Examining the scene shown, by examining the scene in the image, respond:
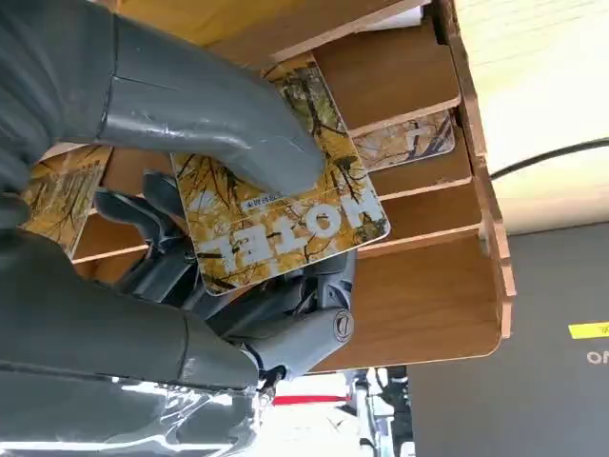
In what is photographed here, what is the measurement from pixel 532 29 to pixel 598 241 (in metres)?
0.29

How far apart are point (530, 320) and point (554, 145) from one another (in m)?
0.17

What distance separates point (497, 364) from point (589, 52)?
10.33 inches

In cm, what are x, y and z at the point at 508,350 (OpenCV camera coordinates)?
(18.3, 11.0, 36.3)

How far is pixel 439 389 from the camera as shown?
14.21 inches

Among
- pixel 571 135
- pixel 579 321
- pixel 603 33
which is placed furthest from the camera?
pixel 579 321

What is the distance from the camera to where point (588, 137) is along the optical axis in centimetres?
27.9

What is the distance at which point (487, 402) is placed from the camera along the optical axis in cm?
34.4

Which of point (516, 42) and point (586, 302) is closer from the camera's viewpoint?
point (516, 42)

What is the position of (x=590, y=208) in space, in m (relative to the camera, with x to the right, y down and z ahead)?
(0.271, -0.019, 0.381)

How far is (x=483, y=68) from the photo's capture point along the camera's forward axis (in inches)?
8.35

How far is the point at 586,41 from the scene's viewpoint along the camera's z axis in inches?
7.71

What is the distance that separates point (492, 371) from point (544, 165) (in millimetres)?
182

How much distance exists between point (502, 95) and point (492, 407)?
256mm

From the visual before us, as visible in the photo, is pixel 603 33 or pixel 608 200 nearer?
pixel 603 33

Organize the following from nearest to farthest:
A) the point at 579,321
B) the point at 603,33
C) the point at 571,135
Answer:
the point at 603,33, the point at 571,135, the point at 579,321

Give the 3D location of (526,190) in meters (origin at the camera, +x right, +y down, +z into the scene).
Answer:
(0.190, -0.032, 0.347)

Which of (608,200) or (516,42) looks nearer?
(516,42)

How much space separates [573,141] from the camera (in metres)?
0.28

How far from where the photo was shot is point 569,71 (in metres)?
0.22

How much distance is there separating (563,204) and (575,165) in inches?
2.84

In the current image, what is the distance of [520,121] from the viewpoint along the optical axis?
0.26 m

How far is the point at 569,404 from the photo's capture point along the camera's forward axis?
12.82 inches
